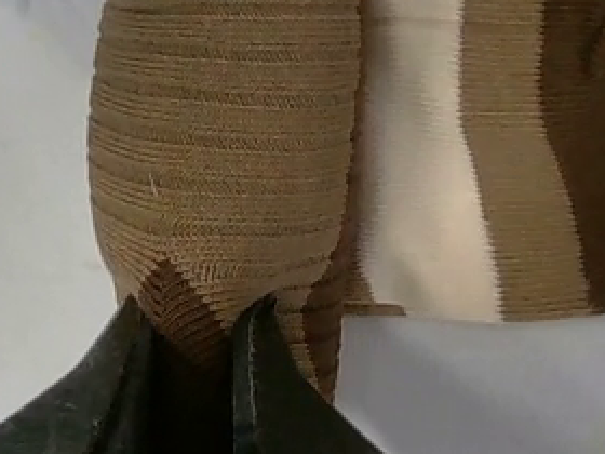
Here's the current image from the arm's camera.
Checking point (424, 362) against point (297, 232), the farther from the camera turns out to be point (424, 362).
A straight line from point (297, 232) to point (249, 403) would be 4 centimetres long.
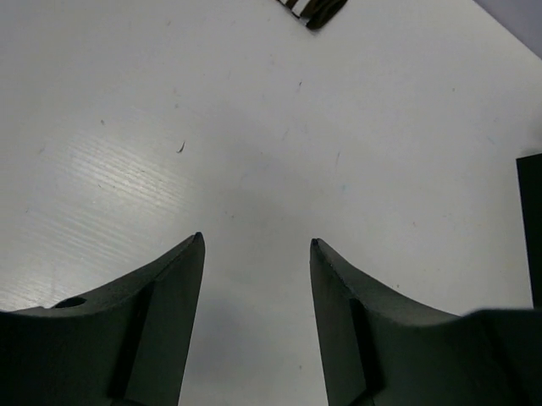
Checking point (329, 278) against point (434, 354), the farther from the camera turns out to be point (329, 278).
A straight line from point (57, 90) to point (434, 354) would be 33 centimetres long.
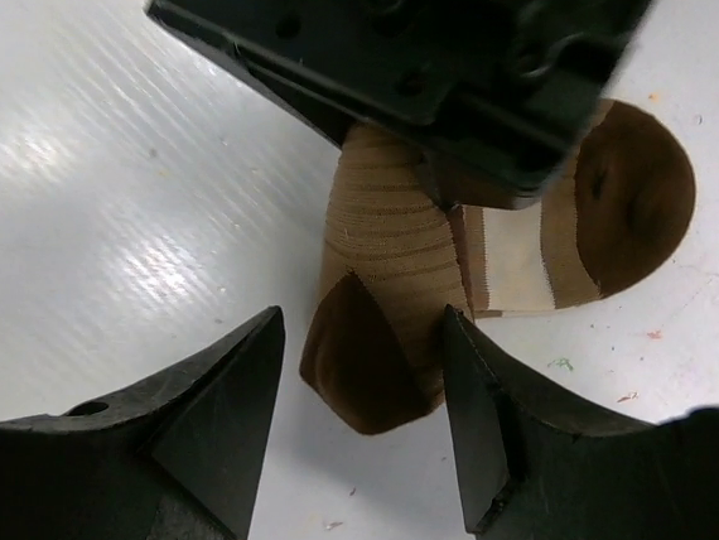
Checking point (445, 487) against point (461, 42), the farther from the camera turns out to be point (445, 487).
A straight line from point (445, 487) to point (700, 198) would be 15 centimetres long.
